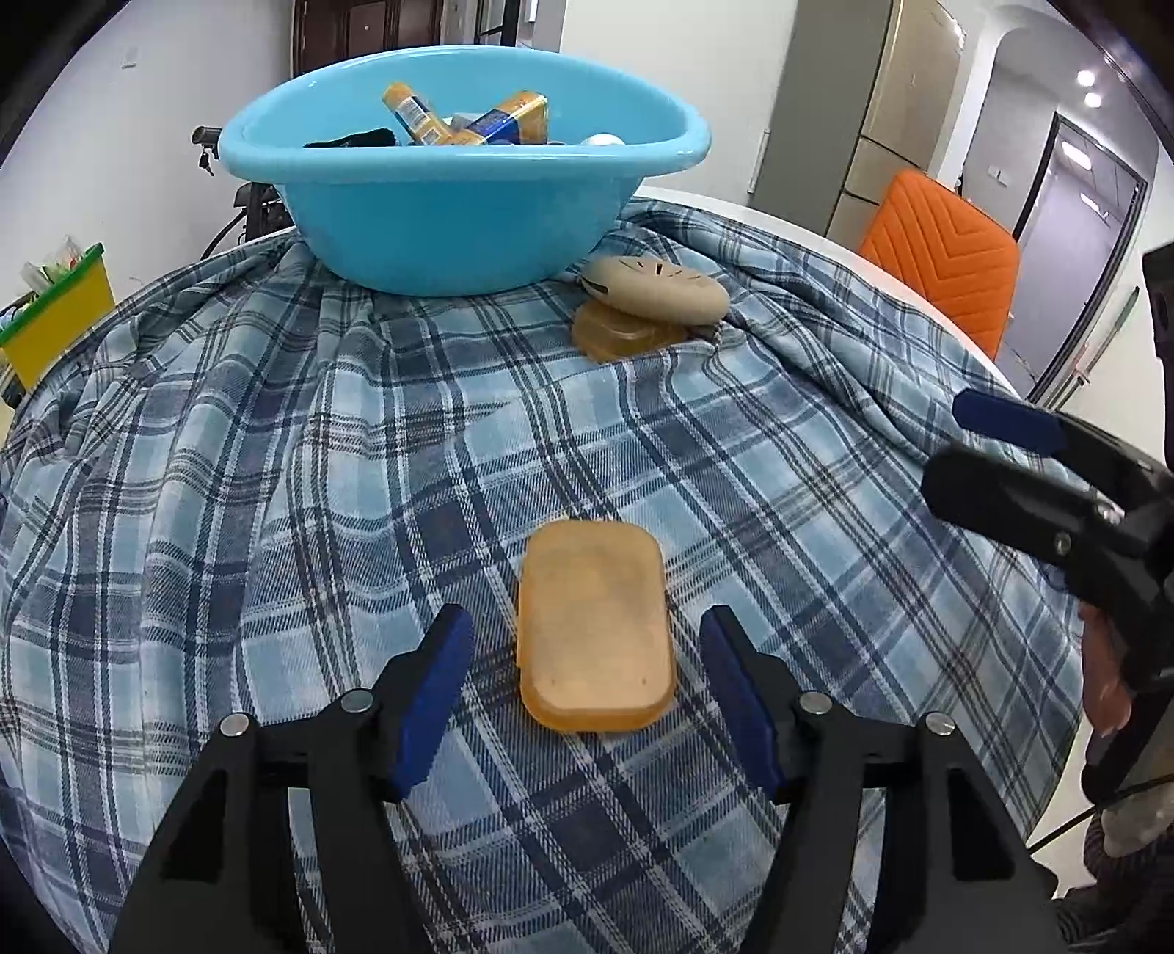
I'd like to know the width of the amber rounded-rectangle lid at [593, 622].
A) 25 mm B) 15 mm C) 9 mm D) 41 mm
D

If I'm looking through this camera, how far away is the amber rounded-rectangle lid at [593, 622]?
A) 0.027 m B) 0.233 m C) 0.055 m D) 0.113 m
D

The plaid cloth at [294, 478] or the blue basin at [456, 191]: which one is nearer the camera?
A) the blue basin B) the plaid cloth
B

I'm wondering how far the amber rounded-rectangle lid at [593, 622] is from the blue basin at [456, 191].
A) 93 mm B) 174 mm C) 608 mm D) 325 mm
B

